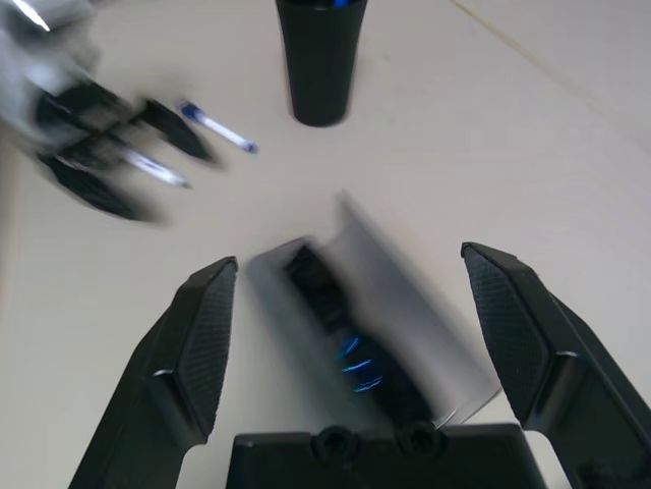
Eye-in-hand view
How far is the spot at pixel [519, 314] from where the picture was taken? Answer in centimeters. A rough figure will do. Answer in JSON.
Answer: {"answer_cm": 9}
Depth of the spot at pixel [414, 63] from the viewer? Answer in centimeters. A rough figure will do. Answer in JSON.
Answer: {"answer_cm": 47}
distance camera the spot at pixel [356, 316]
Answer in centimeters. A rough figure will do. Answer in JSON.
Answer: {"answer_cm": 26}
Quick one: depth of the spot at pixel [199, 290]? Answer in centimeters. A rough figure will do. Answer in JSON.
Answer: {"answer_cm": 10}
